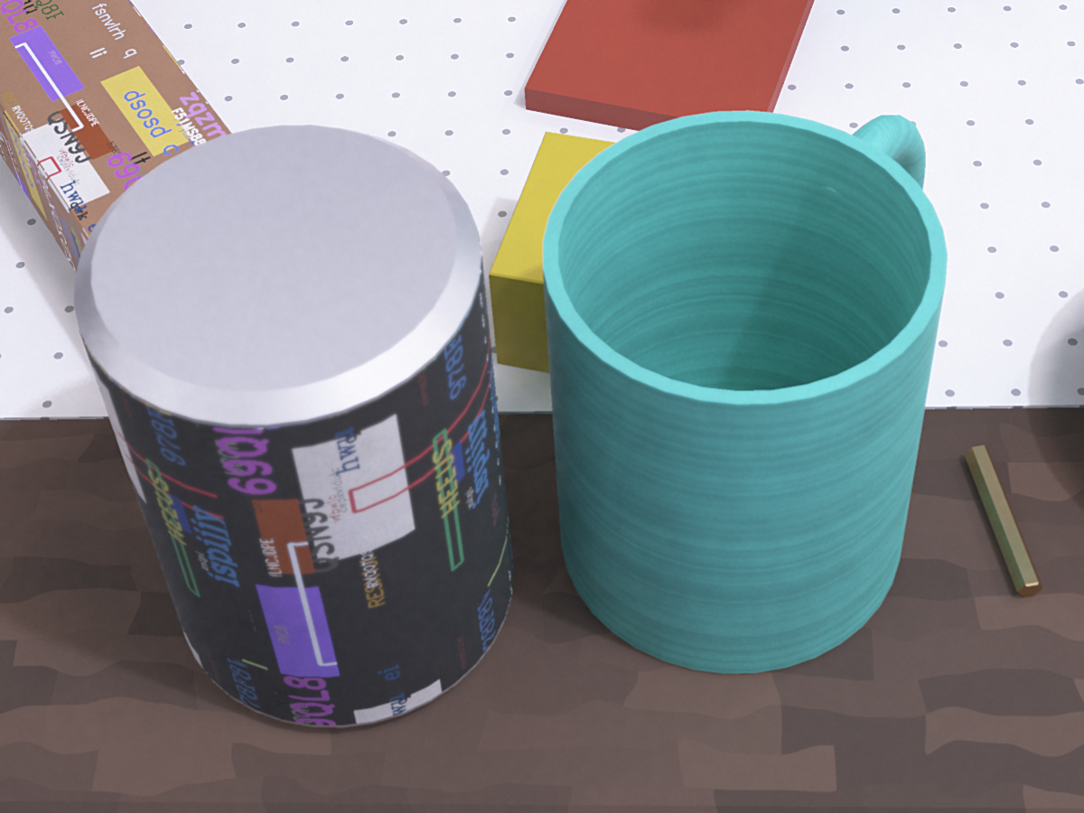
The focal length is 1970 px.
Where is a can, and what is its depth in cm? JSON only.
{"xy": [308, 415], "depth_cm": 33.4}
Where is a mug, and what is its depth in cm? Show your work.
Pixel: (741, 304)
Edges: (745, 111), (745, 672)
Span in pixels = 672 − 111 = 561 px
Actual span ≈ 11.8 cm
Depth = focal length × actual span / span in pixels = 1970 × 11.8 / 561 = 41.4 cm
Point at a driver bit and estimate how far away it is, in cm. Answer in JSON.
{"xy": [1004, 521], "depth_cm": 43.7}
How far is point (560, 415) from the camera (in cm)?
39.3
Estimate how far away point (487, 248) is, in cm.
50.3
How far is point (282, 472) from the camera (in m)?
0.344
